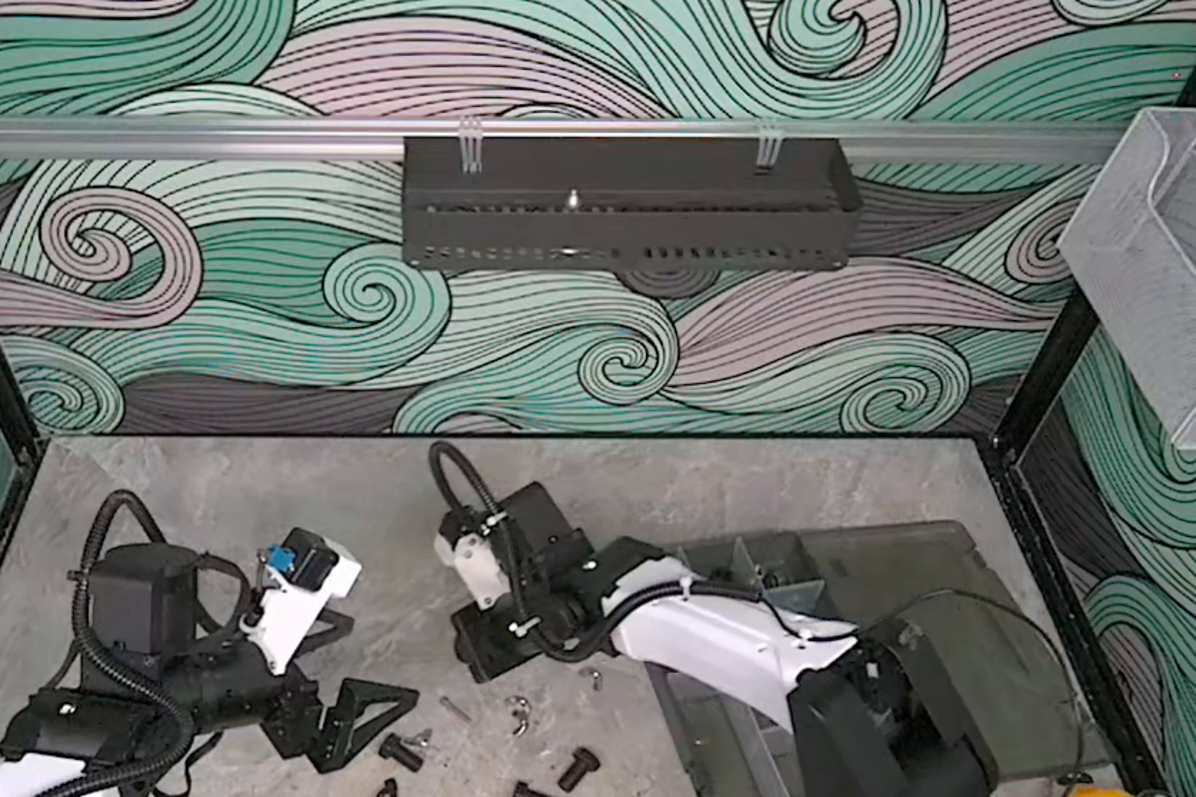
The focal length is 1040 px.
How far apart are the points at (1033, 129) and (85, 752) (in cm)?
96.9
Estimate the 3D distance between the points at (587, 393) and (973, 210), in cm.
44.3
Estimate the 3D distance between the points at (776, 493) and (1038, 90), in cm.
46.4
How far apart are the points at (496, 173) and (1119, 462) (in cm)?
71.2
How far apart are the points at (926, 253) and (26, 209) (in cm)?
92.8
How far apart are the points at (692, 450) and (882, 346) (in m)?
0.240
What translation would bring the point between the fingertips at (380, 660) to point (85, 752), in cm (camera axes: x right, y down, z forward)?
-14.0, 2.0, -22.3
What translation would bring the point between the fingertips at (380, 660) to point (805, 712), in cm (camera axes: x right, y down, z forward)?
24.9, -0.1, -22.1
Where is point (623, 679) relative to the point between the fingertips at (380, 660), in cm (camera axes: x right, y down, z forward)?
21.9, 5.1, 25.0
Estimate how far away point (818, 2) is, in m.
0.890
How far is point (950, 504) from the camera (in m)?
1.186
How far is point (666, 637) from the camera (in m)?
0.687
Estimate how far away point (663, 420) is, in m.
1.263
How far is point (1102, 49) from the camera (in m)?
0.932
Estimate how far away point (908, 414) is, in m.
1.256
